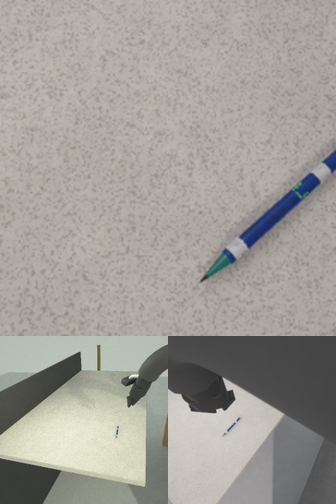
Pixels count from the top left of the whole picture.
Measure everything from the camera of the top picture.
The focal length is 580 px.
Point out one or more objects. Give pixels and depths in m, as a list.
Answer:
- pen [290, 199]: 0.326 m

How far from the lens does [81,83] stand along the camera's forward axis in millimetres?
371

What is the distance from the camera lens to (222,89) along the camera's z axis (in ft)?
1.193

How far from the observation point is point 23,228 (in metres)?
0.339

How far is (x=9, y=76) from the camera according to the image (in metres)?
0.375

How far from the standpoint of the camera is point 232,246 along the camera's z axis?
0.319m

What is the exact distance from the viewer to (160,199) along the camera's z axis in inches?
13.40

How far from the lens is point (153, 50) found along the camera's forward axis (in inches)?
14.82
